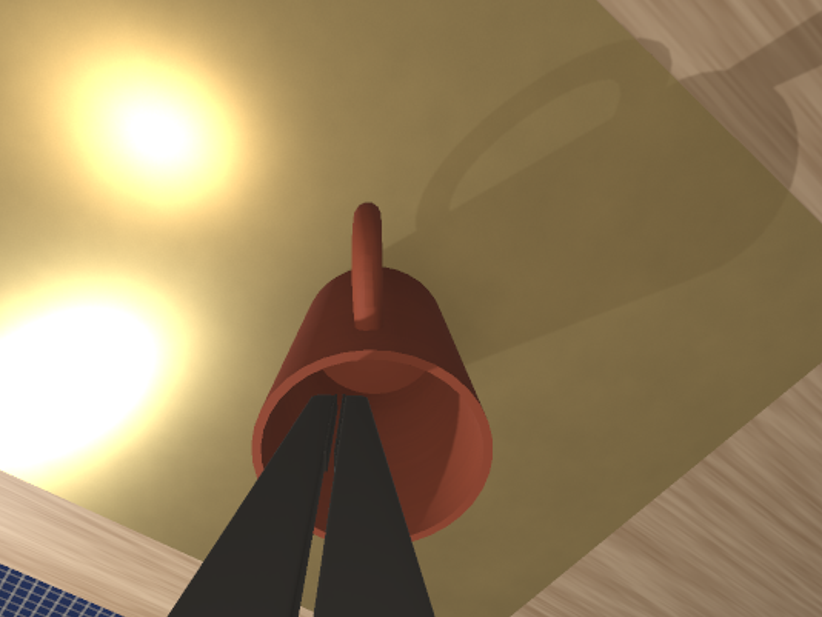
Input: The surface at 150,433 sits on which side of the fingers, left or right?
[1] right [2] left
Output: 2
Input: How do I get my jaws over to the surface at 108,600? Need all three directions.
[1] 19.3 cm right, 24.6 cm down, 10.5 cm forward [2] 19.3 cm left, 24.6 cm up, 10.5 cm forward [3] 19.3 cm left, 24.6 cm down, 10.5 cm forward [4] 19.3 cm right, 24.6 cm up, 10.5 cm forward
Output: 3
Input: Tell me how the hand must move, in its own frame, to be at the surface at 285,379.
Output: 1.7 cm left, 0.3 cm up, 0.7 cm forward
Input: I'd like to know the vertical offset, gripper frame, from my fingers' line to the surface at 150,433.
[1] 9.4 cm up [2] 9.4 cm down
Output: 2
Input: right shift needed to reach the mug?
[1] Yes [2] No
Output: 1
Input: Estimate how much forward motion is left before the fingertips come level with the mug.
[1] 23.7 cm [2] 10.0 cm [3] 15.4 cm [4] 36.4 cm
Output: 2
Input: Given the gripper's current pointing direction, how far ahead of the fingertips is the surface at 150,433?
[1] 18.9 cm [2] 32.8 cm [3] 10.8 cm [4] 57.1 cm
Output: 3
